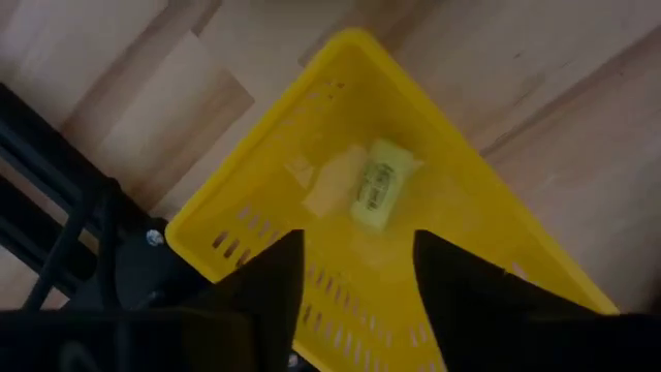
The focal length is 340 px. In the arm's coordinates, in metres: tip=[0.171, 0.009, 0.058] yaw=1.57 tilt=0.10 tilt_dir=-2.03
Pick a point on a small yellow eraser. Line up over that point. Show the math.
Small yellow eraser: pixel (381, 186)
Where the gripper would land: (364, 183)
Error right in the image ≈ 0.009 m
Error up in the image ≈ -0.001 m
Image right, in the arm's axes = (cos(yaw), sin(yaw)) = (cos(1.57), sin(1.57)) = (0.001, 1.000)
Image up, in the arm's axes = (-sin(yaw), cos(yaw)) = (-1.000, 0.001)
Move = error right × image right + error up × image up = 0.009 × (0.001, 1.000) + (-0.001) × (-1.000, 0.001) = (0.001, 0.009) m
Goal = tip + move = (0.171, 0.009) + (0.001, 0.009) = (0.172, 0.018) m
Length of the move = √(0.001² + 0.009²) = 0.009 m
Lined up before moving (within 0.02 m)? 0.009 < 0.02, so yes
